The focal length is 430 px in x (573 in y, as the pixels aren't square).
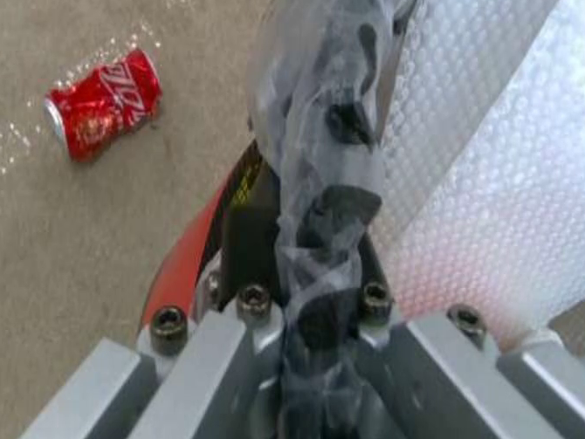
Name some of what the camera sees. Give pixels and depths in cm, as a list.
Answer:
- red can (102, 103): 45.6 cm

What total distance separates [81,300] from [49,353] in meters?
0.049

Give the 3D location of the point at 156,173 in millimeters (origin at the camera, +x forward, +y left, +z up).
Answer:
(498, 163, 41)

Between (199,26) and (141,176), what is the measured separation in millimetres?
194

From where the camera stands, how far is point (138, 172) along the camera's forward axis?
489mm

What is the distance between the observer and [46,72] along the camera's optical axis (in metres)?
0.478

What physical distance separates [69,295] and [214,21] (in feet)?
1.119

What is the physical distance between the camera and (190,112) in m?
0.538

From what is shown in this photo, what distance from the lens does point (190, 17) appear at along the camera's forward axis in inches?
22.73

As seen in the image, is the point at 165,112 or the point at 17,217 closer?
the point at 17,217

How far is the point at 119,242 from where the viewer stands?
459 millimetres

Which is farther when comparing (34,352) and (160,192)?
(160,192)

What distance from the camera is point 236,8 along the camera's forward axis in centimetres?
61.3

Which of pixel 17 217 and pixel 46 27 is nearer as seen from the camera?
pixel 17 217

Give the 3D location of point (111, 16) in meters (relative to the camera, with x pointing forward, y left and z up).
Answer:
(0.530, 0.238, 0.200)

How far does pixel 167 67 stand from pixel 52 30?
143 millimetres

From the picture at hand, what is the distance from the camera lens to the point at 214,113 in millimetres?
552

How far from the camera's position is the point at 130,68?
46.9 centimetres
